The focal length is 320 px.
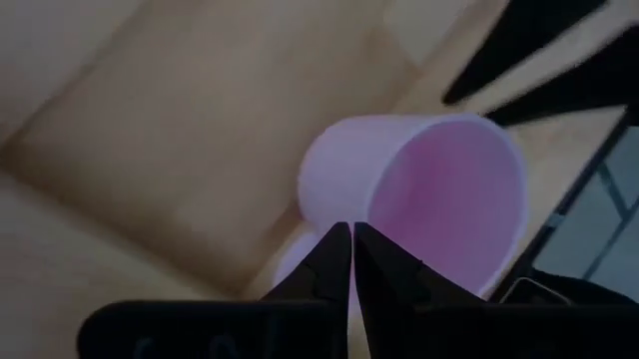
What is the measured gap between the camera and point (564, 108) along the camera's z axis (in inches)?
4.79

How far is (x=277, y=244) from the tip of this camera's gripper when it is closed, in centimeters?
10.7

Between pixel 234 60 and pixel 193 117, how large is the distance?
3.8 centimetres

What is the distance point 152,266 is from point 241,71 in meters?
0.109

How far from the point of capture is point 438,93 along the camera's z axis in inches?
8.95

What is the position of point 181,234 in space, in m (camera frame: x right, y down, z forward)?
(-0.080, 0.030, 0.183)

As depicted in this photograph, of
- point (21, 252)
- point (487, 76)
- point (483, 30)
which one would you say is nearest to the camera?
point (21, 252)

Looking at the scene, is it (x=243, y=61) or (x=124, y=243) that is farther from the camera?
(x=243, y=61)

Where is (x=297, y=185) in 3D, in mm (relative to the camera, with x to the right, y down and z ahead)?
(-15, 2, 203)

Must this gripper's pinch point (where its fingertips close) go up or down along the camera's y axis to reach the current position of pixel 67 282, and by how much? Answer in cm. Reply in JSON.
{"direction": "down", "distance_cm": 2.1}

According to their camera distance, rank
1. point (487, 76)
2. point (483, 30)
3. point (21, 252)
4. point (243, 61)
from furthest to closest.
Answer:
1. point (483, 30)
2. point (243, 61)
3. point (487, 76)
4. point (21, 252)

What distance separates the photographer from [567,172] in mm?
300

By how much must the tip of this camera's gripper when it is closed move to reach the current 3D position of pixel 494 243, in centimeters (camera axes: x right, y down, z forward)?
(7.0, 0.9, 4.0)

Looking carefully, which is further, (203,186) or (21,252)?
(203,186)

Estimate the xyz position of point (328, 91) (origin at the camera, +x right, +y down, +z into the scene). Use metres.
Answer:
(0.004, -0.056, 0.198)

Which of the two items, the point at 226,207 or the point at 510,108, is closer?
the point at 510,108

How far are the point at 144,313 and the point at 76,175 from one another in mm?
162

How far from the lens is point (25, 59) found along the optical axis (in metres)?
0.142

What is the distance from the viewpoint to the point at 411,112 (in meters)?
0.223

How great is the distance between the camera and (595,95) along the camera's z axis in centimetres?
11.1

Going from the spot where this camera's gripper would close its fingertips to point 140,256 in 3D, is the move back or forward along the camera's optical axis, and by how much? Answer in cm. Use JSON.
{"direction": "forward", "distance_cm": 2.9}

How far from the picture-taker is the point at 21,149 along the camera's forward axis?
0.148m

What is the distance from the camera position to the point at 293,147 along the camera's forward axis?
19.7cm

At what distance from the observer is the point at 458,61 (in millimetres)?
228

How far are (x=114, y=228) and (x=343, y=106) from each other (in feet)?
0.484

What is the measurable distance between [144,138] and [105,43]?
4.7 cm

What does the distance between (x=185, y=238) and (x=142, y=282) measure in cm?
4.6
